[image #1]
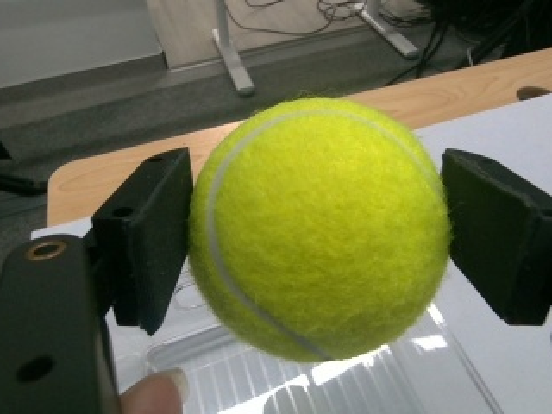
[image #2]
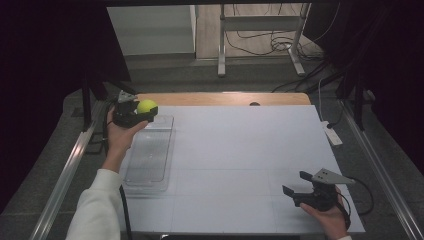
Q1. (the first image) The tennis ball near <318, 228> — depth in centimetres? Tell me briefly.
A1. Roughly 8.3 cm from the viewpoint.

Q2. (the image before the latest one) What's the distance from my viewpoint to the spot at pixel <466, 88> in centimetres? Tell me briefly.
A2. Approximately 45.2 cm.

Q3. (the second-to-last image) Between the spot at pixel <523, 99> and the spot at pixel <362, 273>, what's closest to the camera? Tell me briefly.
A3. It looks like the spot at pixel <362, 273> is nearer.

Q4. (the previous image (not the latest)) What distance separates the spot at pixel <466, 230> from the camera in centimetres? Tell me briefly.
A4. I'd estimate 9.4 cm.

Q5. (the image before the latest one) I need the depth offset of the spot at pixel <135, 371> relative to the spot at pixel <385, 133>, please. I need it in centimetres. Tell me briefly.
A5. It's 14.3 cm deeper.

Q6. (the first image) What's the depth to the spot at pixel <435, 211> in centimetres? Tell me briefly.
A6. It's 9.3 cm away.

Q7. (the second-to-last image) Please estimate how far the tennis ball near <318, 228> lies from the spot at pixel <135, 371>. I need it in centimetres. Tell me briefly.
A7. Somewhere around 20.7 cm.

